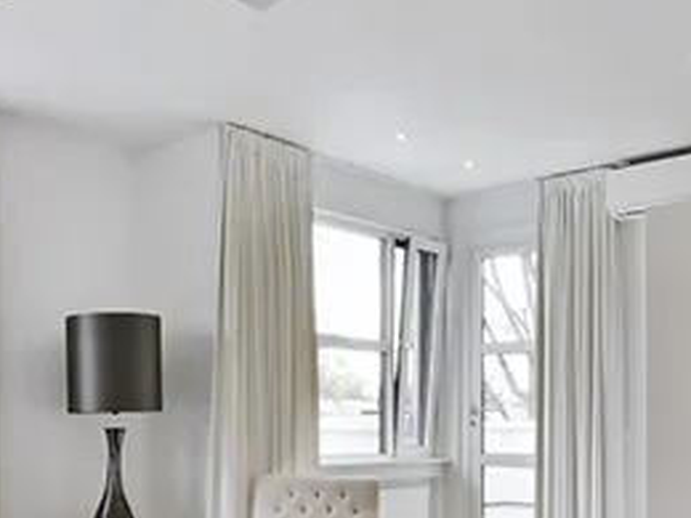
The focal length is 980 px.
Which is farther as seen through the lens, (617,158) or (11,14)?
(617,158)

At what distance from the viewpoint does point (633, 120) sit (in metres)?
5.22

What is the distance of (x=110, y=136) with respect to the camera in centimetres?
520

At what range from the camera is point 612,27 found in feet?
13.1

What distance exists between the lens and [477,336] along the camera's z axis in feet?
21.8

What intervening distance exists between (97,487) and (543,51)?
2.94 metres

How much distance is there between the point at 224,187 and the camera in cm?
503

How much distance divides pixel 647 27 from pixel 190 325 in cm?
251

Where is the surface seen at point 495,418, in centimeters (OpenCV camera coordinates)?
(97, 107, 654)

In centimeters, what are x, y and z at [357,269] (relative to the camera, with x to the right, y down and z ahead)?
(5, 9, 633)

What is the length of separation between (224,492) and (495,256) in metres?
2.74

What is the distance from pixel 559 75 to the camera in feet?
14.8

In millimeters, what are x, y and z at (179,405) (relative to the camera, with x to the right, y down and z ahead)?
(-892, 781, 5113)

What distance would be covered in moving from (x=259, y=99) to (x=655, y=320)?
2303 millimetres

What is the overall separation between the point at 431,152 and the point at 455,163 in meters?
0.29

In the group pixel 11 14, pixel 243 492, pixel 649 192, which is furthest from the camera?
pixel 649 192

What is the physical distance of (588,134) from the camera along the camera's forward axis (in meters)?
5.44

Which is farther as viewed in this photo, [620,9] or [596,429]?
[596,429]

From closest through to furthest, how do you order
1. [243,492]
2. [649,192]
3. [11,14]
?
1. [11,14]
2. [243,492]
3. [649,192]

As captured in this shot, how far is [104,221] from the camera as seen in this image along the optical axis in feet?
17.1

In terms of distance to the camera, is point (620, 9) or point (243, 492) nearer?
point (620, 9)

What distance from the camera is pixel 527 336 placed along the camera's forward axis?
6.51 meters

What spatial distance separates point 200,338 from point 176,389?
0.33 meters
